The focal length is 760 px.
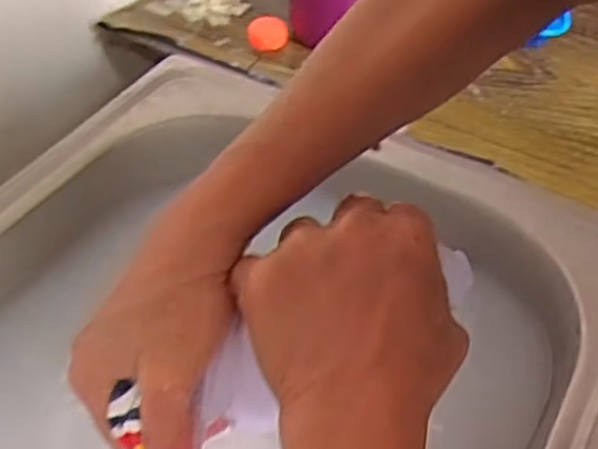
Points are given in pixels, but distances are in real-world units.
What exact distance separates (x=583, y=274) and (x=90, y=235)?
32.5cm

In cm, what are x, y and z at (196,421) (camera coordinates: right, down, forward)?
(-4.4, 8.5, 32.6)

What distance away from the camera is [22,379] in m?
0.465

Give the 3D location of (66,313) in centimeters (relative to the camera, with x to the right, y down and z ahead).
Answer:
(-15.2, 5.8, 49.8)

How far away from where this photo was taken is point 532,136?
0.559 metres

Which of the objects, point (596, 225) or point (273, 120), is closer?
point (273, 120)

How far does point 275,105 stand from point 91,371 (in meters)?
0.139

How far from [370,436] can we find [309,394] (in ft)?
0.093

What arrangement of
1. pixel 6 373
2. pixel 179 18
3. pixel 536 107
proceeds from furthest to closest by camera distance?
1. pixel 179 18
2. pixel 536 107
3. pixel 6 373

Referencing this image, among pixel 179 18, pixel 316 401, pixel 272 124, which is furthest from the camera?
pixel 179 18

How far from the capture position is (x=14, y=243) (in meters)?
0.503

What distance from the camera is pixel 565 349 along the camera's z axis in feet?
1.475

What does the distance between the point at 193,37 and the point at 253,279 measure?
1.274ft

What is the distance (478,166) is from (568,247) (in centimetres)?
9.0

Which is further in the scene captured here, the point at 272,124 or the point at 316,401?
the point at 272,124

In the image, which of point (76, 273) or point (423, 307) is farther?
point (76, 273)

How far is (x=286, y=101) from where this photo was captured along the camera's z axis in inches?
12.61

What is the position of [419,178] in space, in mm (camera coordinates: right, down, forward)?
(84, -32, 524)

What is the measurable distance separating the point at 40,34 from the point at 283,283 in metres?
0.472

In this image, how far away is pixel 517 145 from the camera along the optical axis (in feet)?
1.809

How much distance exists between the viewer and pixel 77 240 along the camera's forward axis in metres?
0.522

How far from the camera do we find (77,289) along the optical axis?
50.8 centimetres

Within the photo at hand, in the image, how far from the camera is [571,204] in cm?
50.9
